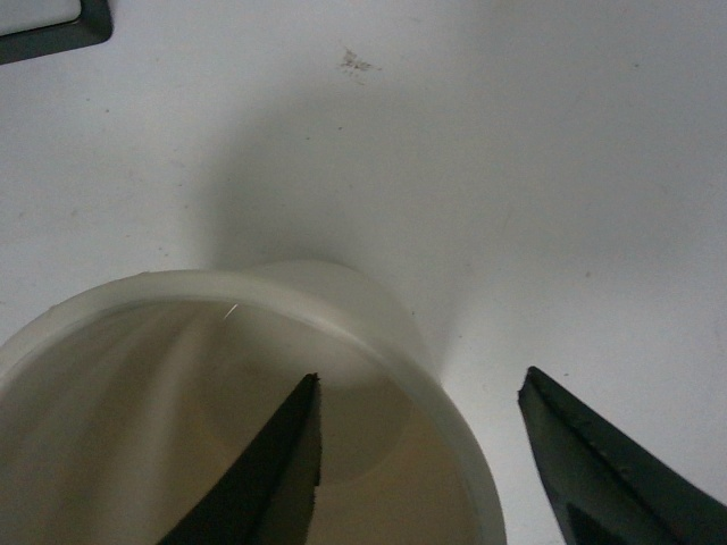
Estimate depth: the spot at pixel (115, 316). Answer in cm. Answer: Depth: 7.3 centimetres.
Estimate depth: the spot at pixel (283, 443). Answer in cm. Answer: Depth: 7.6 centimetres.
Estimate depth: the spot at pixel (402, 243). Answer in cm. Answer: Depth: 14.2 centimetres.
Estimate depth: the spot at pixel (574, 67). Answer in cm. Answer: Depth: 13.4 centimetres.
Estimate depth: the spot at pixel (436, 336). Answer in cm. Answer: Depth: 14.5 centimetres.
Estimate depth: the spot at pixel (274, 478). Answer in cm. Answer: Depth: 6.9 centimetres.
